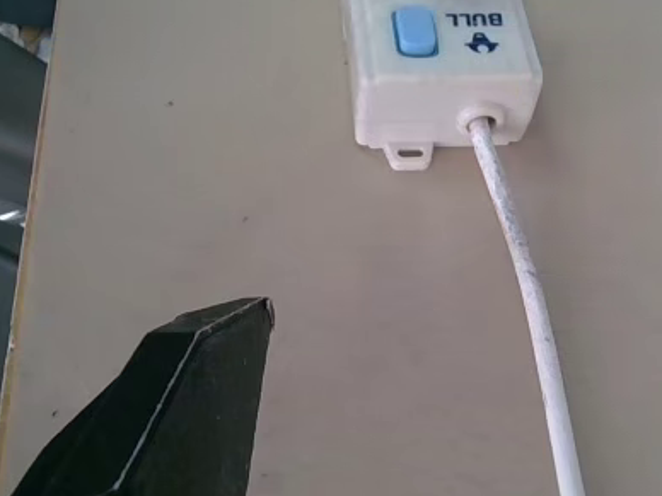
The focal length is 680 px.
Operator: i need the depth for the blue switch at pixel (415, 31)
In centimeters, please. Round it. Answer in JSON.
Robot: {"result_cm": 20}
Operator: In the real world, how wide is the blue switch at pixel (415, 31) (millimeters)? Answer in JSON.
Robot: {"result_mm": 13}
